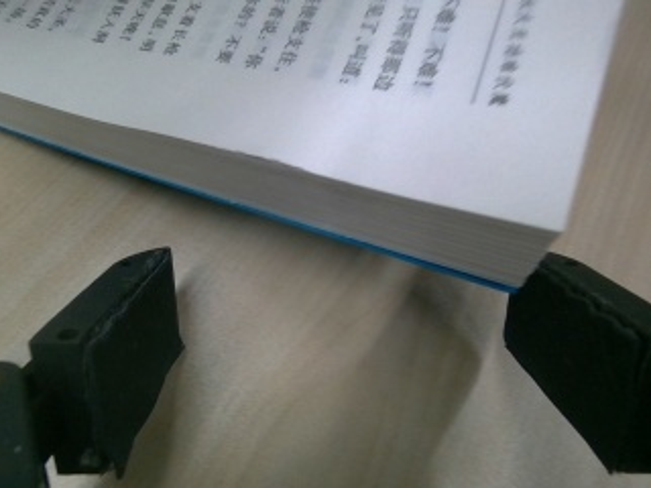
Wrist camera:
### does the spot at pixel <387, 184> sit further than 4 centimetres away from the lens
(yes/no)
yes

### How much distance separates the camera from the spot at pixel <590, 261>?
~13.3 centimetres

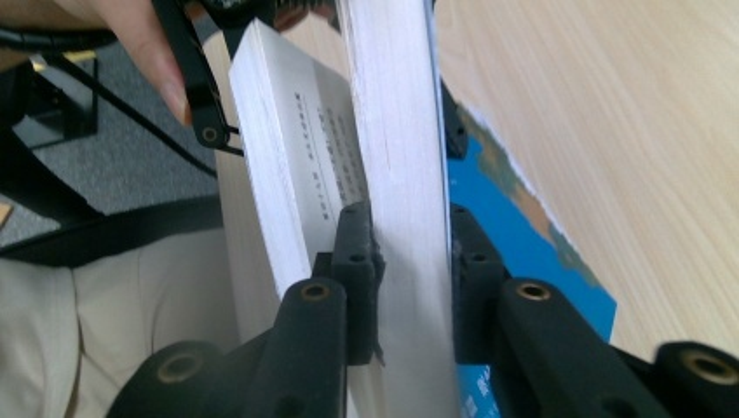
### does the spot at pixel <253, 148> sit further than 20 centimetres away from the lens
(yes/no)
no

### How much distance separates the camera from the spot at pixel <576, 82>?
~35.0 centimetres

